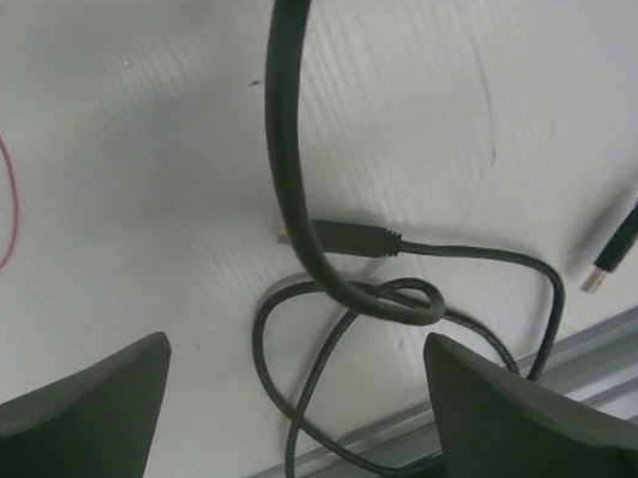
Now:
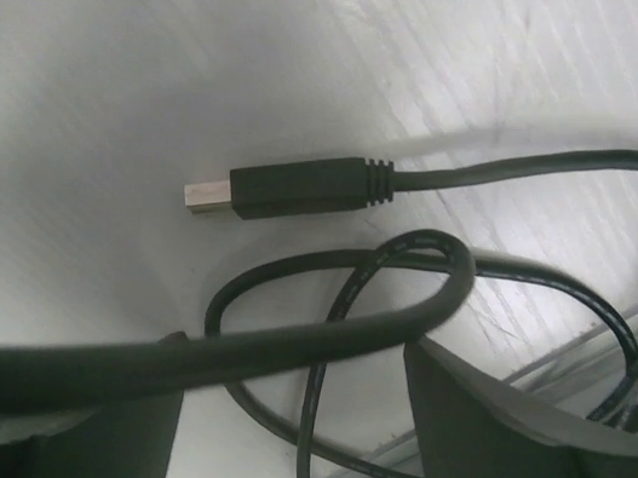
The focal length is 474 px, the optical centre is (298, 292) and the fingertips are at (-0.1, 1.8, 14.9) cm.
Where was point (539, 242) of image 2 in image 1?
[471, 302]
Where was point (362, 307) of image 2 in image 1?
[360, 324]
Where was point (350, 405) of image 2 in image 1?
[332, 398]
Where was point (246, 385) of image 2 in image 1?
[267, 365]
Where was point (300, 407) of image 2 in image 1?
[301, 390]
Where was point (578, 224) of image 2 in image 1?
[495, 295]
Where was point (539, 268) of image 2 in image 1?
[469, 317]
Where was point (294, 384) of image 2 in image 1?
[300, 371]
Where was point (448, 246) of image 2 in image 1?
[429, 289]
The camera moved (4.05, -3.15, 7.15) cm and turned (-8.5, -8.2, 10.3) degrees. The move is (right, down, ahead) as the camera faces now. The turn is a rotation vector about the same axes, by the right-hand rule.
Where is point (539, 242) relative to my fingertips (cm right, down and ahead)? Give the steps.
In image 1: (471, 302)
Lens distortion: small
Without the rotation = (471, 302) rotated by (8.5, 8.2, -10.3) degrees = (548, 190)
Parallax in y = 190 - 242 = -52 px
Pixels from centre = 190 - 292 = -102 px
Depth = (focal length × move down - pixels from centre × move ahead) / parallax = (474 × (-3.15) - (-102) × 7.15) / (-52) = (-1493.1 - (-729.3)) / (-52) = -763.8 / (-52) = 14.7 cm
Right of the camera = (x - centre x) × depth / focal length = (539 - 298) × 14.7 / 474 = 7.5 cm
Down from the camera = (y - centre y) × depth / focal length = (242 - 292) × 14.7 / 474 = -1.6 cm
From the fingertips = (right, down, depth) - fingertips = (7.5, -1.6, 14.7) - (-0.1, 1.8, 14.9) = (7.6, -3.4, -0.2) cm
Between the fingers? no
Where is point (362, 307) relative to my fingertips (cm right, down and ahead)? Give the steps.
In image 1: (360, 324)
Lens distortion: small
Without the rotation = (360, 324) rotated by (8.5, 8.2, -10.3) degrees = (429, 235)
Parallax in y = 235 - 307 = -72 px
Pixels from centre = 235 - 292 = -57 px
Depth = (focal length × move down - pixels from centre × move ahead) / parallax = (474 × (-3.15) - (-57) × 7.15) / (-72) = (-1493.1 - (-407.55)) / (-72) = -1085.55 / (-72) = 15.1 cm
Right of the camera = (x - centre x) × depth / focal length = (362 - 298) × 15.1 / 474 = 2.0 cm
Down from the camera = (y - centre y) × depth / focal length = (307 - 292) × 15.1 / 474 = 0.5 cm
From the fingertips = (right, down, depth) - fingertips = (2.0, 0.5, 15.1) - (-0.1, 1.8, 14.9) = (2.1, -1.3, 0.2) cm
Between the fingers? maybe
